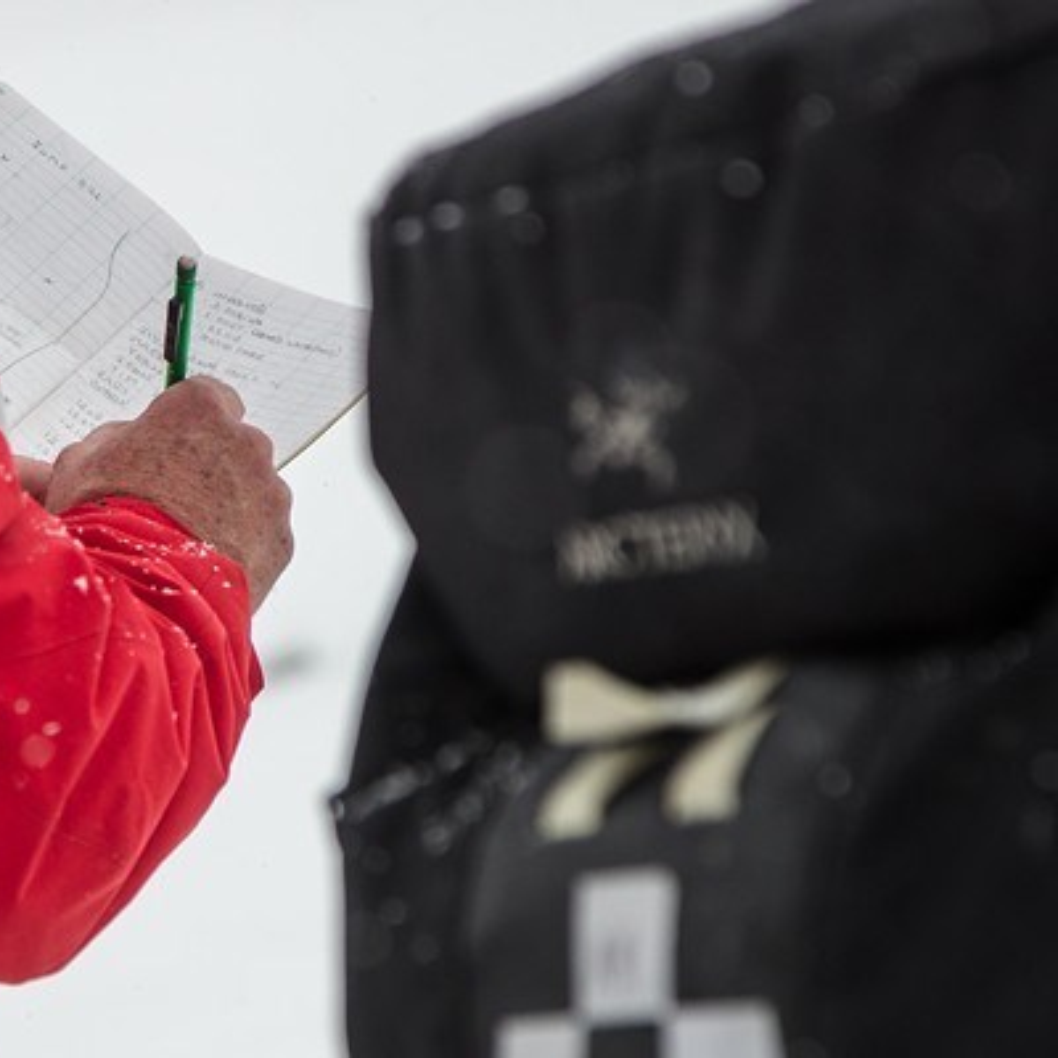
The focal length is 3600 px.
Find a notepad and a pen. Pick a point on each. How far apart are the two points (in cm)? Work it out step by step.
Notepad: at (101, 289), depth: about 151.7 cm
Pen: at (178, 321), depth: about 147.6 cm
Offset in the image plane: about 3.6 cm
Depth offset = 151.7 - 147.6 = 4.1 cm
Straight-line distance = sqrt(offset in the image plane^2 + depth offset^2) = sqrt(3.6^2 + 4.1^2) = 5.5 cm
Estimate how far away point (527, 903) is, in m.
0.816
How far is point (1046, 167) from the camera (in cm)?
78.5
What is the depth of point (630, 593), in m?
0.820
